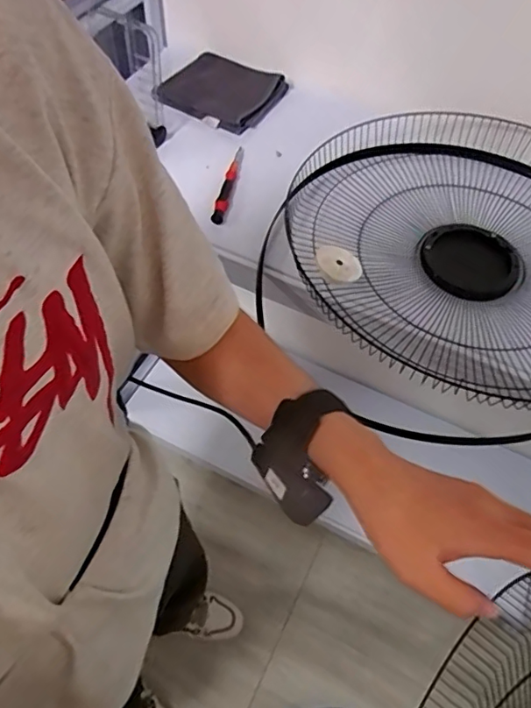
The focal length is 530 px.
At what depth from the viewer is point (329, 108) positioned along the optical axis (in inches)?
37.13

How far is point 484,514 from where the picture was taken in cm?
31.7

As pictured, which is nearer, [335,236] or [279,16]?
[335,236]

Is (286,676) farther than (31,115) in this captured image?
Yes

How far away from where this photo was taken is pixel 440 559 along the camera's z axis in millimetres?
315

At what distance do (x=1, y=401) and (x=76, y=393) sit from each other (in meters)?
0.05

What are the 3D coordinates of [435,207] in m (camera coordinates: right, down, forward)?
(0.249, -0.215, 0.783)

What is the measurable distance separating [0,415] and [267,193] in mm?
856

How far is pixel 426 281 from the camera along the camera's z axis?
70.6cm

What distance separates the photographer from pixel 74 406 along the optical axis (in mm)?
301

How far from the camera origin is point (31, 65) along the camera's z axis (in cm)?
24.7

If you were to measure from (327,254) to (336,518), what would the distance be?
2.771 feet

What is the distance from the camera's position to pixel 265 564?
4.578 feet

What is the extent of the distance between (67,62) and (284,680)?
53.39 inches

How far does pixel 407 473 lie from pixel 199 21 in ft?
2.94

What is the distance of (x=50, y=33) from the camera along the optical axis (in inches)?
10.32

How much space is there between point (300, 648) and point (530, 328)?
1.01 metres

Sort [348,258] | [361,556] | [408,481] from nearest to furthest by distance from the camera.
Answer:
[408,481], [348,258], [361,556]

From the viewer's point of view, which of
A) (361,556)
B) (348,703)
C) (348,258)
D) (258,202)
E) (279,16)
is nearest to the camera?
(348,258)

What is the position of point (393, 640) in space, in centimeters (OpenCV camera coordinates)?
(31.7, 70.8, 131.6)

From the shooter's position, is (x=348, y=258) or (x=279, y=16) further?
(x=279, y=16)

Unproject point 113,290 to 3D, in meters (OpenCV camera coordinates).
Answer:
(-0.096, -0.040, 0.338)

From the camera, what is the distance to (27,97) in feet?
0.82
